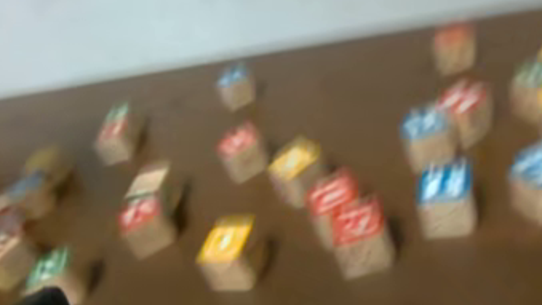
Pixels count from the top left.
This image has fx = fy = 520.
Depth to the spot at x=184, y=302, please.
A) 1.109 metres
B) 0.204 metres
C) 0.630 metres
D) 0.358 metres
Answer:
D
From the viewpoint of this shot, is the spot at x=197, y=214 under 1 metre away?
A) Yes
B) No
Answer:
A
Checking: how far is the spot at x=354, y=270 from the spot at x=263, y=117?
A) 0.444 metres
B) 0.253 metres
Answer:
B
